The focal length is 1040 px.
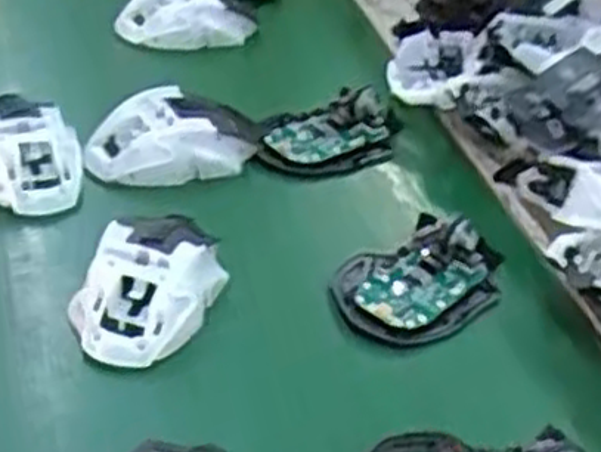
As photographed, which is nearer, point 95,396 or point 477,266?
point 95,396

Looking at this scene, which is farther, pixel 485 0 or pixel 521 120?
pixel 485 0

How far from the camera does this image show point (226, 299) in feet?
1.865

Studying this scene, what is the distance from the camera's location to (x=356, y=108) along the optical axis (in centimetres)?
72.2

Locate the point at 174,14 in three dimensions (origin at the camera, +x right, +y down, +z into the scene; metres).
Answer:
(-0.094, -0.159, 0.781)

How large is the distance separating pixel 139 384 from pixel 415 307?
16.0 centimetres

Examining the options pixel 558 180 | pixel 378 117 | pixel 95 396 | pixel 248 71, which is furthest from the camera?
pixel 248 71

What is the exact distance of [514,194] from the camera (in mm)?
690

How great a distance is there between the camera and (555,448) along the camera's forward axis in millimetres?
479

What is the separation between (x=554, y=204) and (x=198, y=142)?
22.3cm

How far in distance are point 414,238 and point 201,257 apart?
0.450 ft

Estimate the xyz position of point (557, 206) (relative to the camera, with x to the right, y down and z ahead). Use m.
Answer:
(0.157, -0.012, 0.649)

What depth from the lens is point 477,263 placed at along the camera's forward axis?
2.017ft

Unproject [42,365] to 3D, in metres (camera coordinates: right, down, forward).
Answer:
(-0.131, 0.071, 0.520)

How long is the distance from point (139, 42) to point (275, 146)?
0.184 meters

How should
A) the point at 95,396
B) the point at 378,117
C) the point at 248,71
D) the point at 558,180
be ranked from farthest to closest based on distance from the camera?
1. the point at 248,71
2. the point at 378,117
3. the point at 558,180
4. the point at 95,396

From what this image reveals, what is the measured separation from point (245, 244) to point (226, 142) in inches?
3.43

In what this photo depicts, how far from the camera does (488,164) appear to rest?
733 mm

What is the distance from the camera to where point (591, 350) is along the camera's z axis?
2.001ft

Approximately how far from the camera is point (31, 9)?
0.904m

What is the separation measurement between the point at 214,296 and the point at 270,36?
0.341 meters

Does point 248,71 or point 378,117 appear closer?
point 378,117

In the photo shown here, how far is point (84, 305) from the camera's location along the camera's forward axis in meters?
0.528
